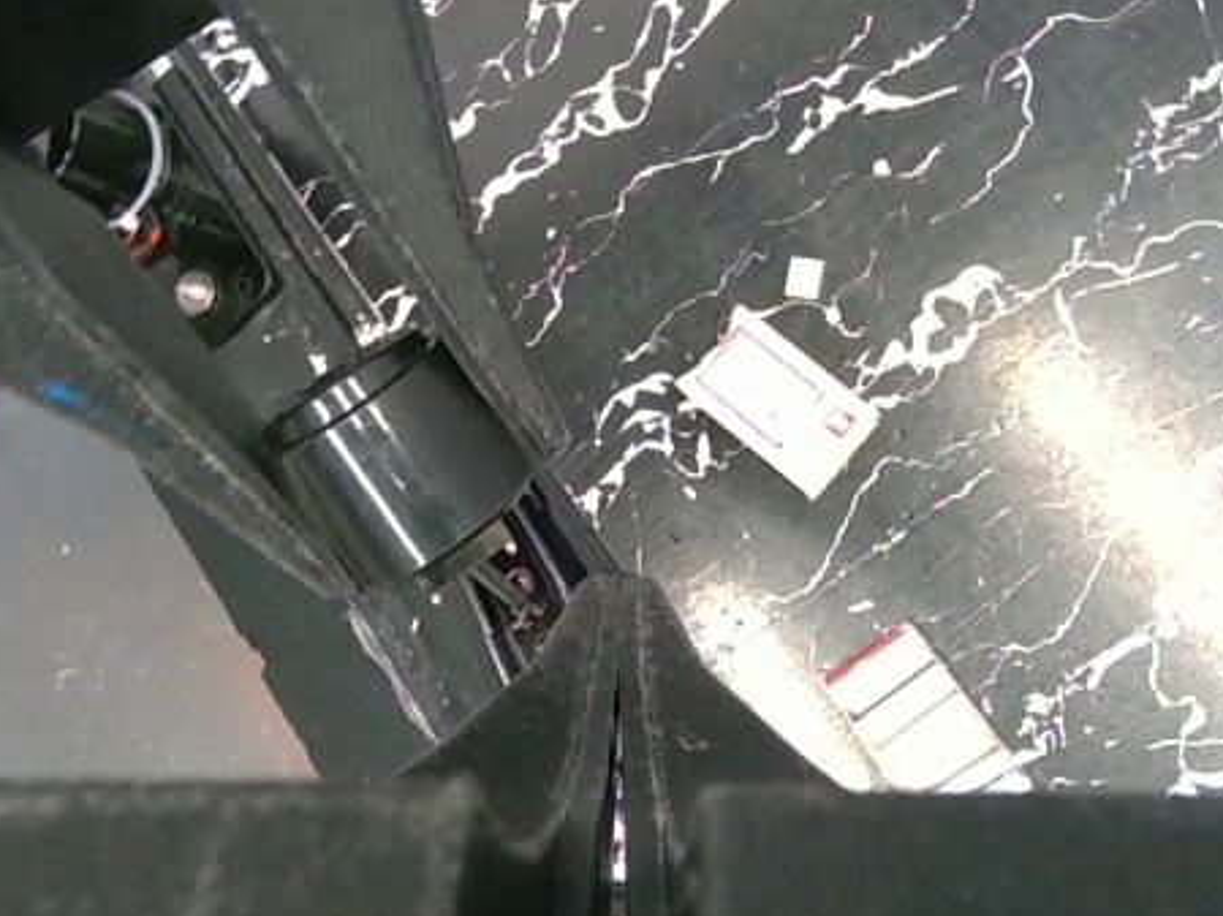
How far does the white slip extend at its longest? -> The object referred to as the white slip is roughly 64 mm long.
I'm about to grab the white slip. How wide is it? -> The real width of the white slip is roughly 39 mm.
